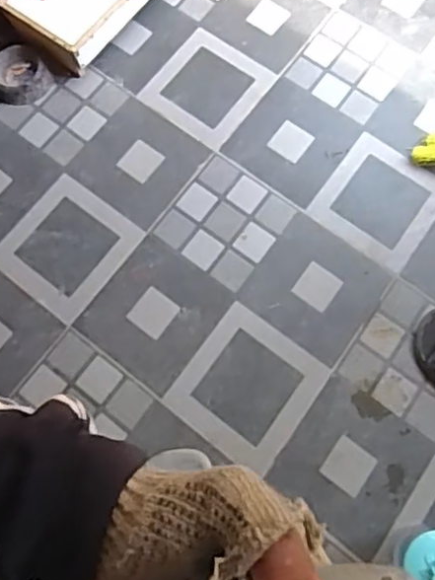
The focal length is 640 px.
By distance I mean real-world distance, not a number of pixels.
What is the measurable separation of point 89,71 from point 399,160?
831 millimetres

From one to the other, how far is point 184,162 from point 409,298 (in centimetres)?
62.2

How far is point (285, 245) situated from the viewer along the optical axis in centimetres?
147.3

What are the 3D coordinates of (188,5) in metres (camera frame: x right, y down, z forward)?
(-0.082, -0.782, 1.671)

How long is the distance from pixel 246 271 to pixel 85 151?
0.510m

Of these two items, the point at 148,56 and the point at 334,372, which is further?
the point at 148,56

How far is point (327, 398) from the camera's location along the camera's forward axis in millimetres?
1393

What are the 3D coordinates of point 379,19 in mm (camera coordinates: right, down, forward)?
(443, -742, 1636)

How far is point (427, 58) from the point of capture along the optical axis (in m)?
1.562

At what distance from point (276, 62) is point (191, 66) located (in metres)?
0.225

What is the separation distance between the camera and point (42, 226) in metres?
1.539

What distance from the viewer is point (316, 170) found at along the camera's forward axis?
1.520 m

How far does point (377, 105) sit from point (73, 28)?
30.92 inches

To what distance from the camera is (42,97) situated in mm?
1628

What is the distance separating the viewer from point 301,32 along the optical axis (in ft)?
5.339

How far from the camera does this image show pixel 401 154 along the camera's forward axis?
1.509 meters

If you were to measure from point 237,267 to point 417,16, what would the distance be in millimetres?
864

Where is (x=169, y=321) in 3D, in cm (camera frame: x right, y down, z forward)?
(-10.6, 6.4, 147.1)

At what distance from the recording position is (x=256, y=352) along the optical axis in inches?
56.64
